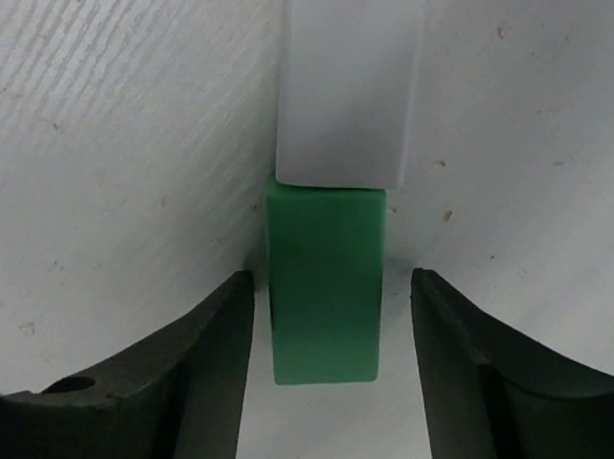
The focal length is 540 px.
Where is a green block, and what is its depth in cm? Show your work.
Position in the image: (326, 283)
Edges: (269, 280), (381, 280)
Size in pixels = 381 - 269 = 112 px
Actual size ≈ 2.9 cm
Distance = focal length · actual size / size in pixels = 540 · 2.9 / 112 = 14.0 cm
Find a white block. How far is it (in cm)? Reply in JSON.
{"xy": [349, 45], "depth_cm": 12.4}
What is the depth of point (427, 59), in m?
0.131
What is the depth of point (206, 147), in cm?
13.4
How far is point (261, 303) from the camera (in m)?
0.153
